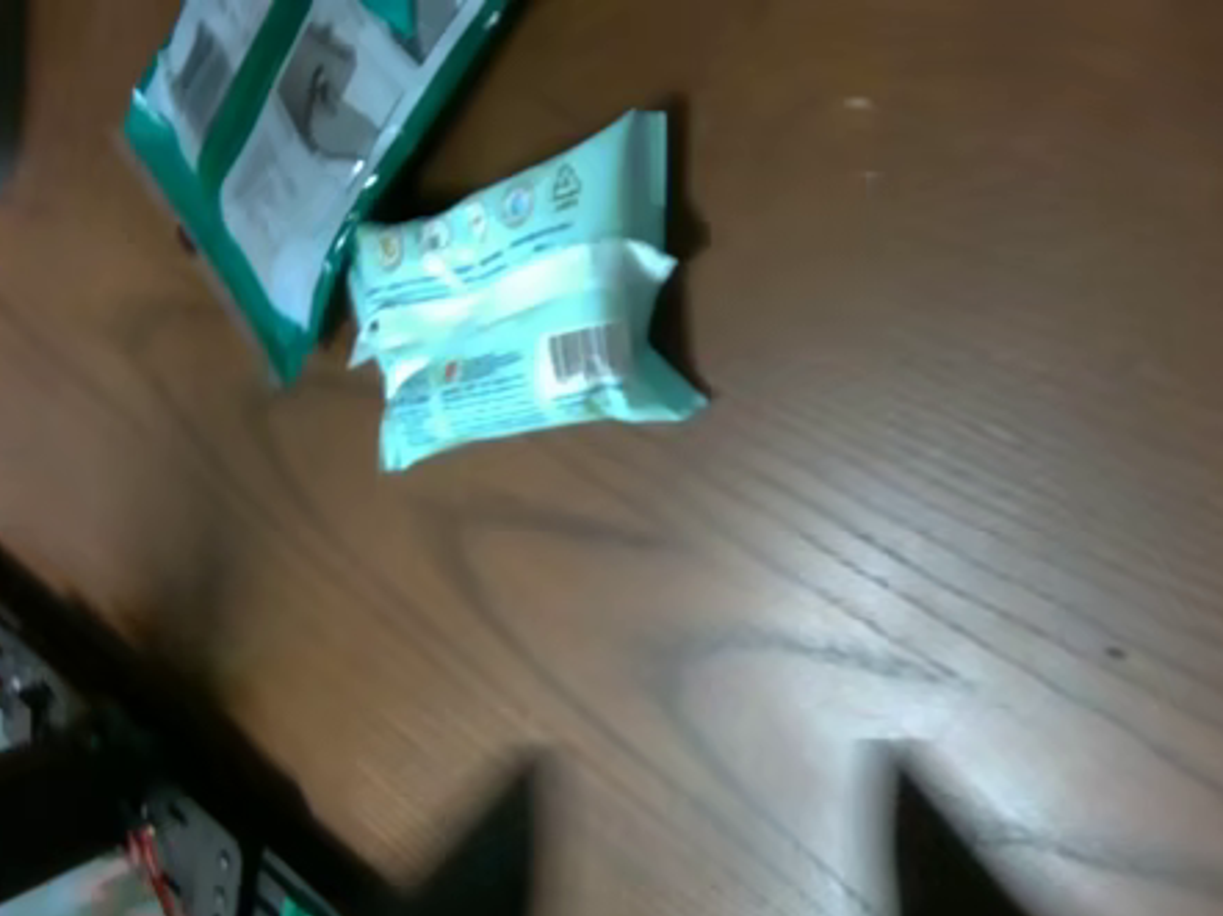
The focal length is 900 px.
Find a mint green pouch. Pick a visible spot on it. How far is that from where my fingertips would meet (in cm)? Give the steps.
Where the fingertips would meet: at (701, 824), depth ~ 9.5 cm
Mint green pouch: at (504, 289), depth ~ 25.4 cm
Ahead = object depth - fingertip depth = 25.4 - 9.5 = 15.9 cm
Right of the fingertips ~ -5.6 cm
Down from the fingertips ~ -9.3 cm
Distance = sqrt(ahead**2 + right**2 + down**2) = sqrt(15.9**2 + (-5.6)**2 + (-9.3)**2) = 19.3 cm
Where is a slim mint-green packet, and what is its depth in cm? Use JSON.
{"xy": [297, 92], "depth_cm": 29.0}
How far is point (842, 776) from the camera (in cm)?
25.3
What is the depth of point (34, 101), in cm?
40.9
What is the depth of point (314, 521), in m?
0.355
